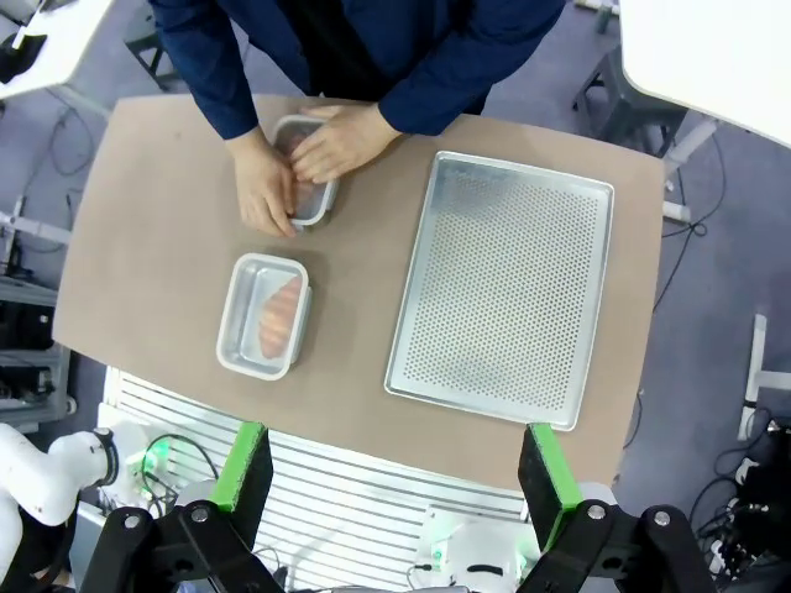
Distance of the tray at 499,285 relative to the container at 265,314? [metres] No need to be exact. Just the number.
0.38
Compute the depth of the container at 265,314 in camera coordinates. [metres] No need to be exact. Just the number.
0.70
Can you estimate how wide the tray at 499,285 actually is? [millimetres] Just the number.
310
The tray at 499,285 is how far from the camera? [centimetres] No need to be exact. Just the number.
69
